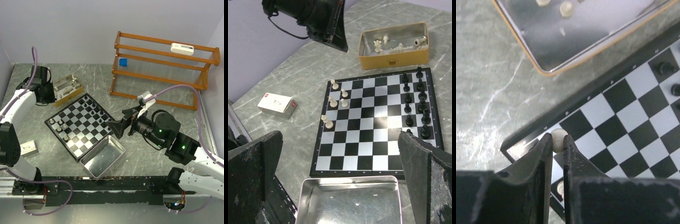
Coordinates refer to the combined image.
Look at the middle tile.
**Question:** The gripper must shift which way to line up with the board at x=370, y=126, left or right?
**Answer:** Should be right.

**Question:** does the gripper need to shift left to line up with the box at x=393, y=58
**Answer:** No

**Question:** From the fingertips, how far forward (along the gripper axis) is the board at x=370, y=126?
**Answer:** 7.7 inches from the fingertips.

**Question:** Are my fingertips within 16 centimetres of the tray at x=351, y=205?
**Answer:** No

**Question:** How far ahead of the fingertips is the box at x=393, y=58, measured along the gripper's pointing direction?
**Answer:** That'd be 14.8 inches.

